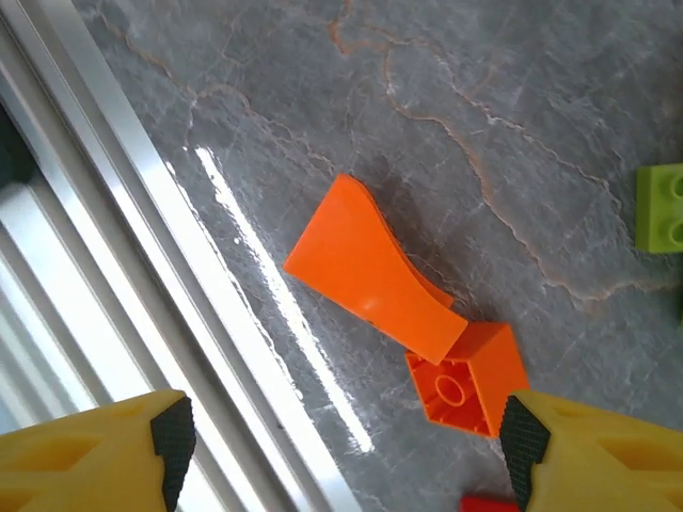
Could you work out how far sideways the hand has to go to line up with the green square brick? I need it in cm. -> right: 11.1 cm
how far the orange lego @ column 463, row 392 from gripper fingers
I need it in cm. -> 7.2 cm
How far above or below the gripper's pointing line does the green square brick sit in the in-hand camera? I need it in cm. -> up: 3.1 cm
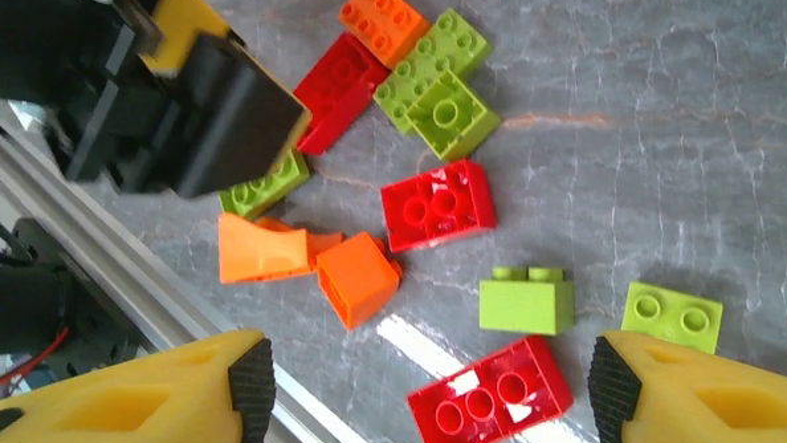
Could you work out how far sideways the hand has to go to line up with the green square brick @ column 452, row 120? I need it in cm. -> right: 1.1 cm
how far the orange lego @ column 384, row 23 from gripper fingers
I need it in cm. -> 21.3 cm
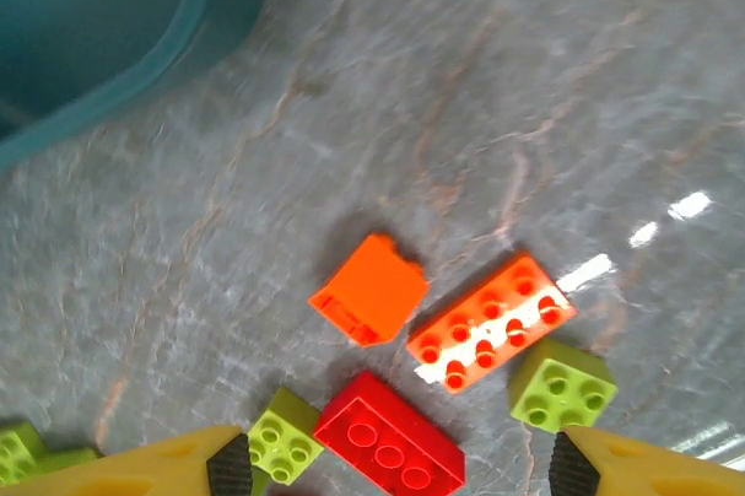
Could you work out how far sideways the hand has to go to line up with the green square brick @ column 22, row 447? I need it in cm. -> left: 20.0 cm
how far the orange lego @ column 508, row 312 from gripper fingers
I need it in cm. -> 10.7 cm
